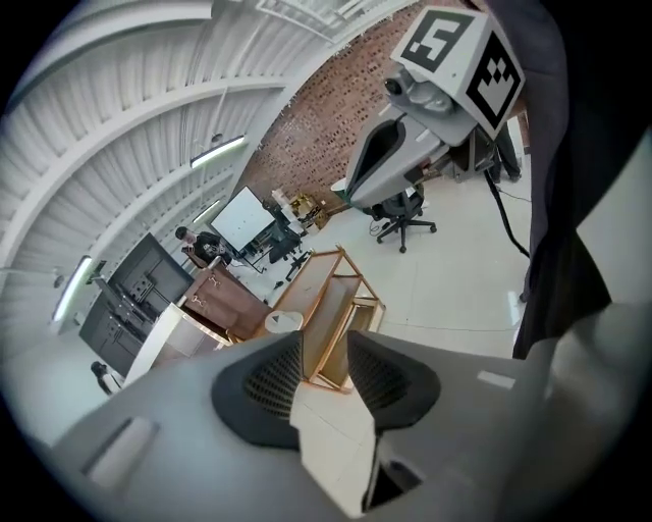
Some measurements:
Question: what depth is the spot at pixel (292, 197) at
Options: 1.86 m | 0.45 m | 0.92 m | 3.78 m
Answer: 3.78 m

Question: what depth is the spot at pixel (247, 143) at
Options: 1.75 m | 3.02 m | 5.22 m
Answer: 3.02 m

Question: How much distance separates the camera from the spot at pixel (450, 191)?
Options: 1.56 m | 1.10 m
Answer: 1.56 m

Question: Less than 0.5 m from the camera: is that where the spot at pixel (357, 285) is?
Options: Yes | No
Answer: No

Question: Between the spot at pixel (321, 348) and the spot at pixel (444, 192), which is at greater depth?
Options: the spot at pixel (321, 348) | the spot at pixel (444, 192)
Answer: the spot at pixel (444, 192)

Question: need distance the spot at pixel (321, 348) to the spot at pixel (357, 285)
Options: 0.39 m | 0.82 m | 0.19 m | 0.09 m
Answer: 0.39 m

